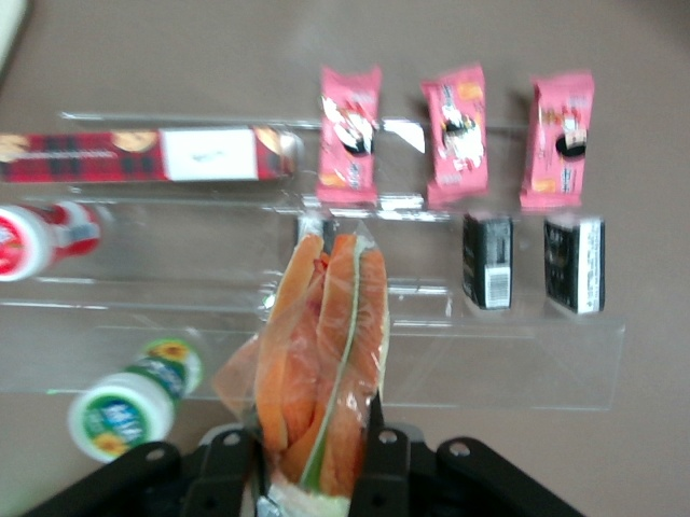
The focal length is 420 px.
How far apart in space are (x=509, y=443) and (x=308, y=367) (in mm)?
471

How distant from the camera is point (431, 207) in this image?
44.9 cm

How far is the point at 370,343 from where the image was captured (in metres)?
0.148

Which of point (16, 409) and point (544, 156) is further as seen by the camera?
point (16, 409)

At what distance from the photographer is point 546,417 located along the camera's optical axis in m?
0.503

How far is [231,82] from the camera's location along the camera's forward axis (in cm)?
43.7

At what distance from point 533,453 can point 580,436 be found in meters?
0.061

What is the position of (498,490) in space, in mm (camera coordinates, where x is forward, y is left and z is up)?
(87, -31, -49)

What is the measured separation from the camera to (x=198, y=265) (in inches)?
18.05

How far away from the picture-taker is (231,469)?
3.76 inches

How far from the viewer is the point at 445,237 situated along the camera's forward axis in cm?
46.1

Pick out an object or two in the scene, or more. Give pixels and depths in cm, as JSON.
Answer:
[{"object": "sandwich", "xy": [322, 365], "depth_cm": 13.6}]

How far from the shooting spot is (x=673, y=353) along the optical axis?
486mm

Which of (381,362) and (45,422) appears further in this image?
(45,422)

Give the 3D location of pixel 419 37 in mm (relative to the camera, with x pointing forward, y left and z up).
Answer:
(428, -73, 231)

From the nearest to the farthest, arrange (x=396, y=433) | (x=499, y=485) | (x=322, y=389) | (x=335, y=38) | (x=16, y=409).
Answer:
1. (x=499, y=485)
2. (x=396, y=433)
3. (x=322, y=389)
4. (x=335, y=38)
5. (x=16, y=409)

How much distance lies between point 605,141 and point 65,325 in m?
0.555

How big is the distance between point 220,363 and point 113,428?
108 mm
